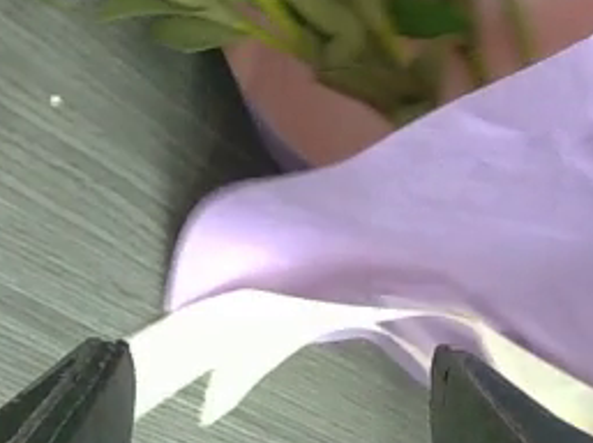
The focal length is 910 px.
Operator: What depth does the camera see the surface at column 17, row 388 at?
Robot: Depth: 25.3 cm.
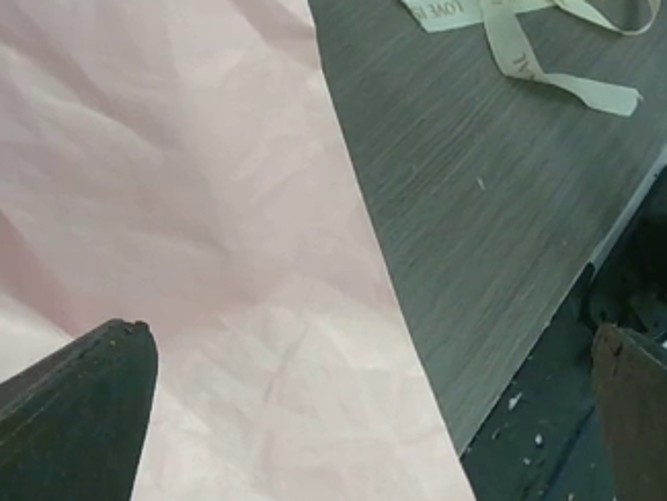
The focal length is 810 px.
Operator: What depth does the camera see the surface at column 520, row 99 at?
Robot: Depth: 55.4 cm.
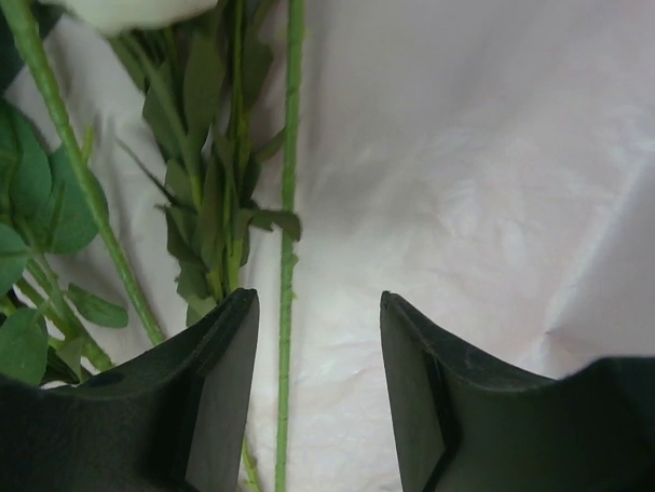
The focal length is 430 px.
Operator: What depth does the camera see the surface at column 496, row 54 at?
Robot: Depth: 15.1 cm.
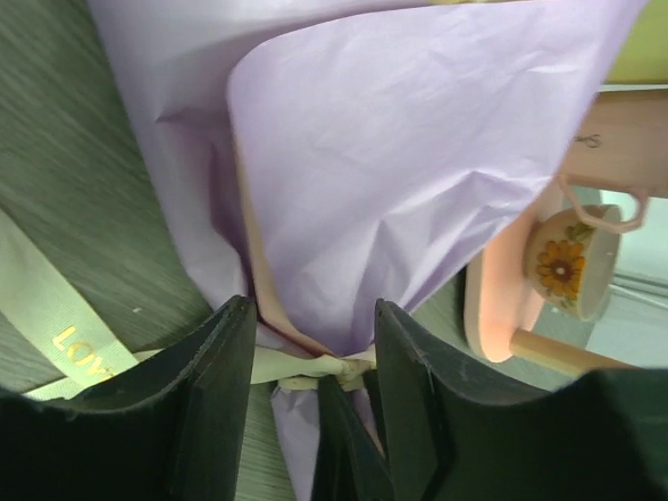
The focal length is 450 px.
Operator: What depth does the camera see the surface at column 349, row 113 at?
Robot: Depth: 16.9 cm.
